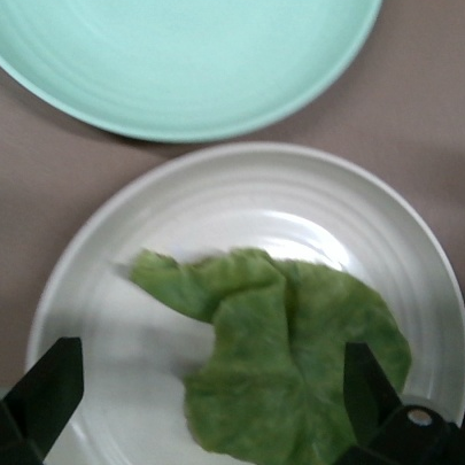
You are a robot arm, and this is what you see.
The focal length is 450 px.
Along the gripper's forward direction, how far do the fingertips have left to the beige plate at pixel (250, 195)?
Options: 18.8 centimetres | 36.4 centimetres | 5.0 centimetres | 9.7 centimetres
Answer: 5.0 centimetres
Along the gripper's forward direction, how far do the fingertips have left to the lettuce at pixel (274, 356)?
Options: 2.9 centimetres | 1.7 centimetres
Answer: 2.9 centimetres
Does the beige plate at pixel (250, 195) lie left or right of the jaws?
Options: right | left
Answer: right
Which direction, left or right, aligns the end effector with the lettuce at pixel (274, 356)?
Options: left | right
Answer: right
